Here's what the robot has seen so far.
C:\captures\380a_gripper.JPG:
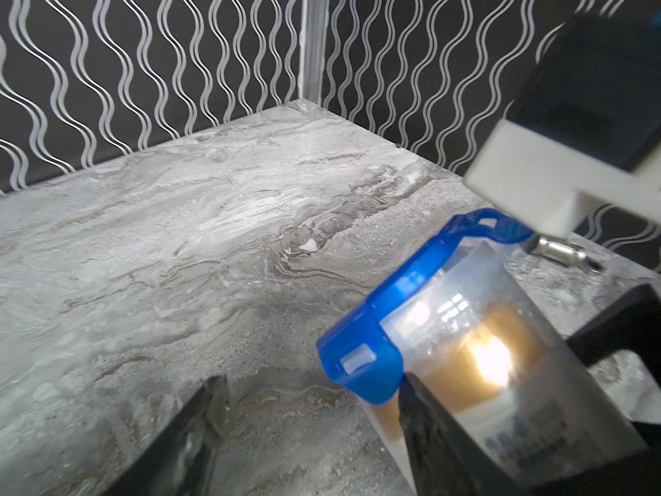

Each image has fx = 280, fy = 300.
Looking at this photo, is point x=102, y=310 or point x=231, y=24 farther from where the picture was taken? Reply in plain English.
Measured from the camera, the farther of point x=102, y=310 and point x=231, y=24 is point x=231, y=24.
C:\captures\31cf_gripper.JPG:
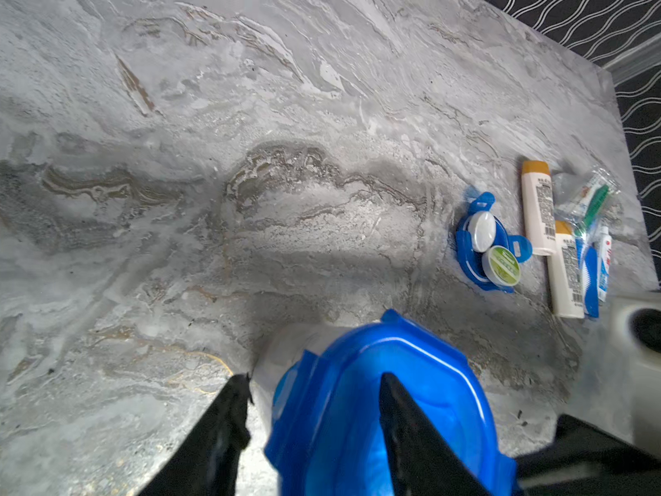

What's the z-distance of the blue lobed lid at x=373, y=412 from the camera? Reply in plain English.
In this image, the depth of the blue lobed lid at x=373, y=412 is roughly 9.4 cm.
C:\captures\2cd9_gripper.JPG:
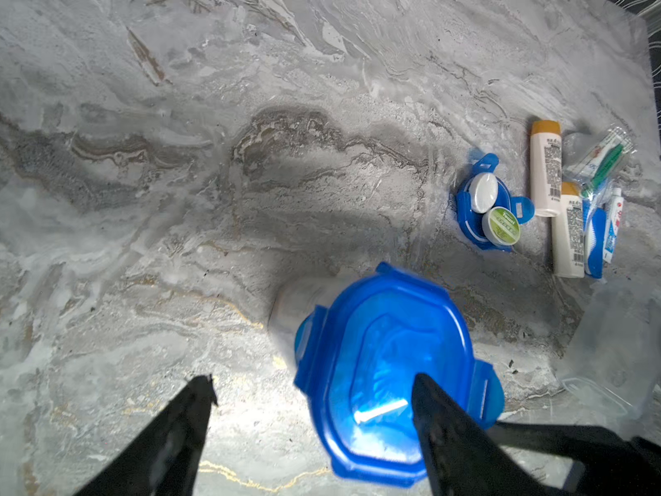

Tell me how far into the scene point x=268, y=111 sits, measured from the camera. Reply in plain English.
The estimated depth of point x=268, y=111 from the camera is 25.9 cm.
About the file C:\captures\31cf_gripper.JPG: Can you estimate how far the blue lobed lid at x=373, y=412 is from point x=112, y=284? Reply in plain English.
The distance from point x=112, y=284 to the blue lobed lid at x=373, y=412 is 18.2 cm.
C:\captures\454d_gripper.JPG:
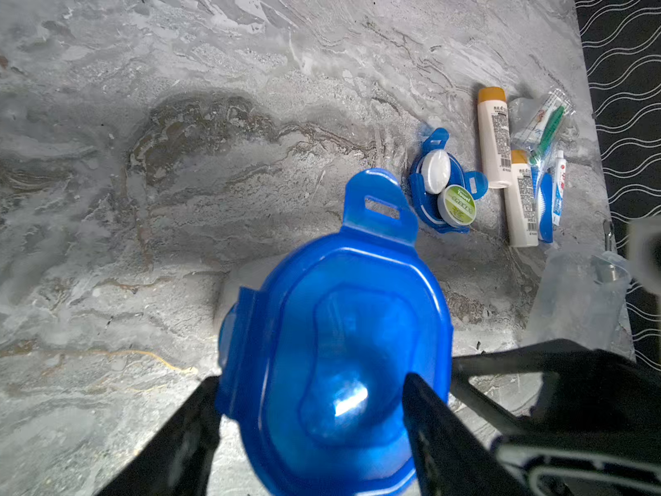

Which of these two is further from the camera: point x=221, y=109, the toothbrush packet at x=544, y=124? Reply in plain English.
From the camera's viewpoint, the farther of point x=221, y=109 and the toothbrush packet at x=544, y=124 is the toothbrush packet at x=544, y=124.
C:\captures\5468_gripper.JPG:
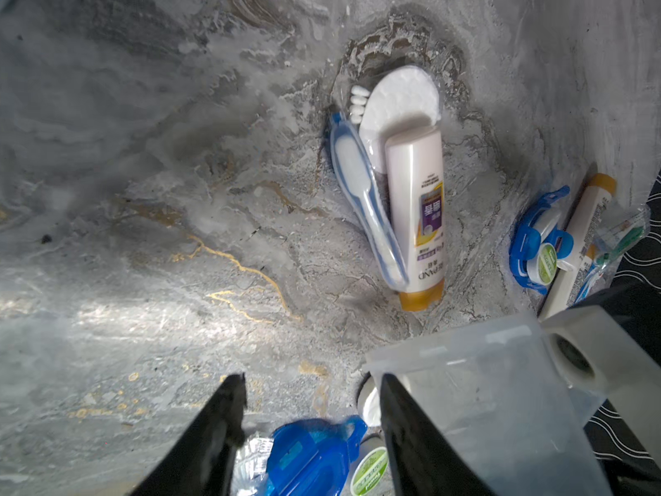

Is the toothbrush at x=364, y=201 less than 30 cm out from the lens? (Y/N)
Y
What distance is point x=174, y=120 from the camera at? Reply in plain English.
From the viewpoint of this photo, point x=174, y=120 is 11.0 cm away.
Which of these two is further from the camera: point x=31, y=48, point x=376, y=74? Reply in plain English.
Depth comparison of point x=31, y=48 and point x=376, y=74: the farther is point x=376, y=74.
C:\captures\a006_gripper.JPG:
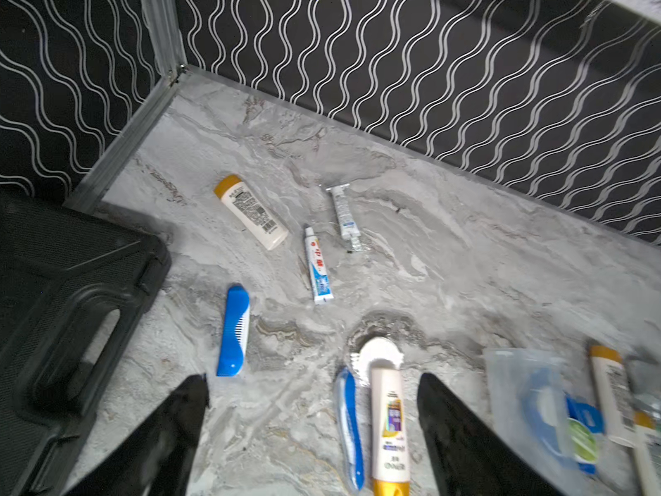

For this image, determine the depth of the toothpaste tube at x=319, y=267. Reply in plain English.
In camera coordinates, the toothpaste tube at x=319, y=267 has a depth of 39.5 cm.
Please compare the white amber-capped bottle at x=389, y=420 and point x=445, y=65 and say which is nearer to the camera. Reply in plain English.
When the white amber-capped bottle at x=389, y=420 and point x=445, y=65 are compared by distance to the camera, the closer is the white amber-capped bottle at x=389, y=420.
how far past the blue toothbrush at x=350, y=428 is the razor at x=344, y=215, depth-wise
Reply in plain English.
Subtracting the depth of the blue toothbrush at x=350, y=428 from that of the razor at x=344, y=215 gives 10.1 cm.
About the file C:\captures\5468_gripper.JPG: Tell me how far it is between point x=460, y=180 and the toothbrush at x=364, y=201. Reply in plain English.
Between point x=460, y=180 and the toothbrush at x=364, y=201, the distance is 11.2 cm.
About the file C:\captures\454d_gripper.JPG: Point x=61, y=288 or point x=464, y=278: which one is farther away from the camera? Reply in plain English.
Of point x=61, y=288 and point x=464, y=278, the more distant from the viewpoint is point x=464, y=278.
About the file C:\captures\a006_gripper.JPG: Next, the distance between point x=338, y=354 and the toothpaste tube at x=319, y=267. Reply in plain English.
Between point x=338, y=354 and the toothpaste tube at x=319, y=267, the distance is 11.0 cm.
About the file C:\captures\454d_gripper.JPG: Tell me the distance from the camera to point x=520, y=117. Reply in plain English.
Relative to the camera, point x=520, y=117 sits at a depth of 39.5 cm.
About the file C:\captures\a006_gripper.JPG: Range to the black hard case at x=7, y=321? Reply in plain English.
The camera is separated from the black hard case at x=7, y=321 by 22.3 cm.
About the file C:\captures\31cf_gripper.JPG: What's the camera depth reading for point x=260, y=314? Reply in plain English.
Point x=260, y=314 is at a depth of 21.7 cm.
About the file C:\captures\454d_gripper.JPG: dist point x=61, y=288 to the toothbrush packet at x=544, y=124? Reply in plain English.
The distance from point x=61, y=288 to the toothbrush packet at x=544, y=124 is 52.1 cm.
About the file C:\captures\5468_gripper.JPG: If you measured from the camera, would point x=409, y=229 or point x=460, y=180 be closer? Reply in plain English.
Of point x=409, y=229 and point x=460, y=180, the camera is closer to point x=409, y=229.
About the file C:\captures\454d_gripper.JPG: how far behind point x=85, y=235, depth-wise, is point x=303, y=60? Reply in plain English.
The distance from the camera to point x=303, y=60 exceeds that to point x=85, y=235 by 7.9 cm.
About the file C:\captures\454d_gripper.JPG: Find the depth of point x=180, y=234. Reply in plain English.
Along the camera's viewing axis, point x=180, y=234 is 19.2 cm out.
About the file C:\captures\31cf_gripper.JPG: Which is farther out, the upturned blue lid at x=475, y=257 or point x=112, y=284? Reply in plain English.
Measured from the camera, the farther of the upturned blue lid at x=475, y=257 and point x=112, y=284 is the upturned blue lid at x=475, y=257.
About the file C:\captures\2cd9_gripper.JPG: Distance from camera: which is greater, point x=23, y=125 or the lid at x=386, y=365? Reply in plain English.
Of point x=23, y=125 and the lid at x=386, y=365, the more remote from the camera is point x=23, y=125.
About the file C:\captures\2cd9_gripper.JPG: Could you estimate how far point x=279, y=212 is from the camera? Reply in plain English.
The distance from the camera to point x=279, y=212 is 25.8 cm.
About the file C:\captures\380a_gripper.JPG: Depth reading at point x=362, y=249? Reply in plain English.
The z-distance from the camera to point x=362, y=249 is 33.2 cm.
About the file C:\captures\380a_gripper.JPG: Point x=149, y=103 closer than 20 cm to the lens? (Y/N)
N
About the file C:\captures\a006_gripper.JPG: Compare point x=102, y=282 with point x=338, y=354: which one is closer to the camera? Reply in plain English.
Between point x=102, y=282 and point x=338, y=354, the one that comes first in depth is point x=102, y=282.
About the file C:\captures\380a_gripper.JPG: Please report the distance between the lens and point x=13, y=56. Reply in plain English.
Relative to the camera, point x=13, y=56 sits at a depth of 27.6 cm.
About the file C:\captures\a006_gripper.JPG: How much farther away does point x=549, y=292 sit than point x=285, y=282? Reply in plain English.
The additional distance from the camera to point x=549, y=292, beyond point x=285, y=282, is 14.1 cm.
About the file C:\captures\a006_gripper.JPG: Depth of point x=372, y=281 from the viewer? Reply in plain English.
The distance from the camera to point x=372, y=281 is 42.3 cm.
